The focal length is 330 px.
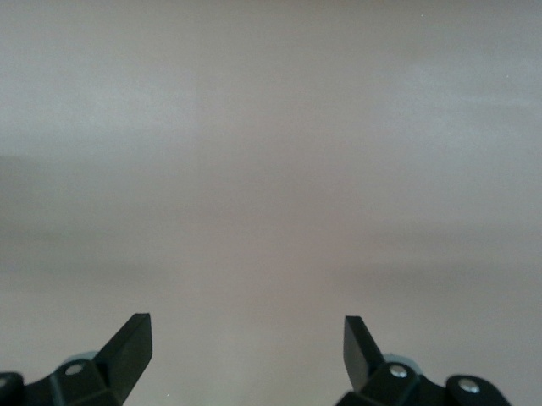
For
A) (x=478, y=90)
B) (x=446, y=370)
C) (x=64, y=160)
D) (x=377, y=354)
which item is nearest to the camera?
(x=377, y=354)

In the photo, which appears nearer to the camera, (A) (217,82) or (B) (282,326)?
(A) (217,82)

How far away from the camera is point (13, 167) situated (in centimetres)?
57.0

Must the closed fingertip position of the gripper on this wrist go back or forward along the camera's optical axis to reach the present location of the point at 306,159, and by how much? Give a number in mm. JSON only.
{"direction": "forward", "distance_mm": 392}

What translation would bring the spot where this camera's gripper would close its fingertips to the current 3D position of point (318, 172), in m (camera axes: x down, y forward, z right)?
(-0.115, 0.395, 0.088)

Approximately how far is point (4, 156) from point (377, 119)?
64.6 centimetres

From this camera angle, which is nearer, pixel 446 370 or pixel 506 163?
pixel 506 163

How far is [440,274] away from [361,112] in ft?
1.05

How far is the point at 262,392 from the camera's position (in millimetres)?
624

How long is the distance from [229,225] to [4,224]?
1.343ft

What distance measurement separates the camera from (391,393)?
9.4cm

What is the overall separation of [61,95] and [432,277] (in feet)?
2.35

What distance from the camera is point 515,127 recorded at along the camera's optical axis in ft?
1.77

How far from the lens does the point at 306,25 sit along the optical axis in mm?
524

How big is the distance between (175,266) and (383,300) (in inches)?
14.94

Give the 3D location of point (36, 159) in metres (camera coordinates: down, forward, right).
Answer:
(-0.079, 0.568, -0.413)

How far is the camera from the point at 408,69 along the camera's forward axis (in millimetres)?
530

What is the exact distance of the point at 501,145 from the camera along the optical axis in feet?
1.78

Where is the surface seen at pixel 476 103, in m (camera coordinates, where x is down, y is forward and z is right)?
(-0.166, 0.535, 0.335)

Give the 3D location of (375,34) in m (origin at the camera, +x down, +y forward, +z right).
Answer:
(-0.274, 0.523, 0.165)

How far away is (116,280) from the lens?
597mm

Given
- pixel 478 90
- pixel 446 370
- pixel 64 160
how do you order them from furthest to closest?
pixel 446 370, pixel 64 160, pixel 478 90

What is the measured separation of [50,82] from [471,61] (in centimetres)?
69.8

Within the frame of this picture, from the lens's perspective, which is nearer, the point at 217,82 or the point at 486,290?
the point at 217,82

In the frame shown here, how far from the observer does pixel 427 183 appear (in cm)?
55.7

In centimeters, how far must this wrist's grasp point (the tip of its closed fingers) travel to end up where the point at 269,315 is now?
46.0

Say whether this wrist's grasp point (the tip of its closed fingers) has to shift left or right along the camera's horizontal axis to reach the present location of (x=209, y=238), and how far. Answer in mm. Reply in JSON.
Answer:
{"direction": "left", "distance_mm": 102}
